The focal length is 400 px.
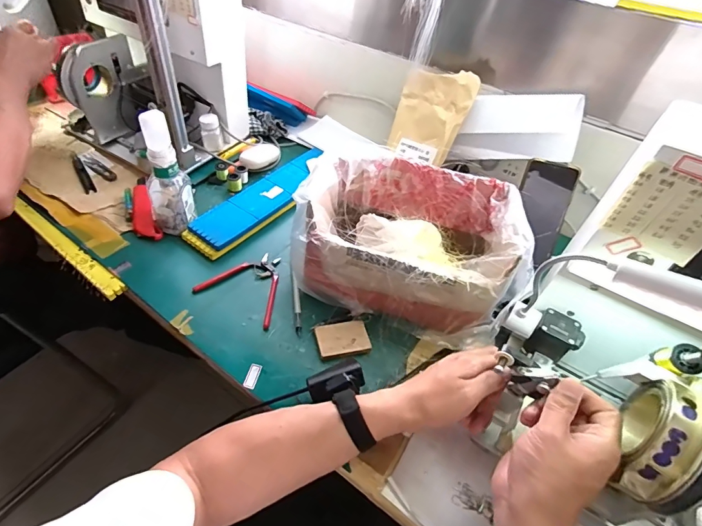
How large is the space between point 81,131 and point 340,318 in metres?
0.705

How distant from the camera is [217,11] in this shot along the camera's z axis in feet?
2.153

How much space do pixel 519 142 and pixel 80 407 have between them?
121.5 centimetres

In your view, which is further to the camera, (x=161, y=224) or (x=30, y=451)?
(x=30, y=451)

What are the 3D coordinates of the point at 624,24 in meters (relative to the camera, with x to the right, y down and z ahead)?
(0.844, -0.741, 1.320)

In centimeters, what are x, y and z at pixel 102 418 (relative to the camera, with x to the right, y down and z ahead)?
(-68.7, 43.0, 104.1)

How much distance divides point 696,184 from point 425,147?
464 millimetres

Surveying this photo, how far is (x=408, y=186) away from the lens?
613mm

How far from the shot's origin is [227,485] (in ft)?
1.314

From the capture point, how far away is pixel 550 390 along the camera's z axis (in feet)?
1.328

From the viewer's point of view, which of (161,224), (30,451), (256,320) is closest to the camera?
(256,320)

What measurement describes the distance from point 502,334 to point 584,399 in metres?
0.204

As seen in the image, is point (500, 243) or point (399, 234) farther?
point (399, 234)

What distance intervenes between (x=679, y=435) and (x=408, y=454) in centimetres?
25.2

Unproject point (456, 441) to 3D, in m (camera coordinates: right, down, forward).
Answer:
(0.125, 0.215, 0.492)

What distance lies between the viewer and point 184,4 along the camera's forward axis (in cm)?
63.5

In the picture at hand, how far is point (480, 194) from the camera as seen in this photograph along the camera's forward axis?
0.602 meters

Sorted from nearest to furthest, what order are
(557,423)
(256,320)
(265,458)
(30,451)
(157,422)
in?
1. (557,423)
2. (265,458)
3. (256,320)
4. (30,451)
5. (157,422)

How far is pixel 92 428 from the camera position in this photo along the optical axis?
1.024 meters

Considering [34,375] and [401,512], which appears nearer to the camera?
[401,512]

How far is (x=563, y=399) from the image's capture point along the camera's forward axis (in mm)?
392

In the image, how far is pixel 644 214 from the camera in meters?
0.376

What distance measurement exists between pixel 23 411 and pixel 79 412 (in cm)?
12.6
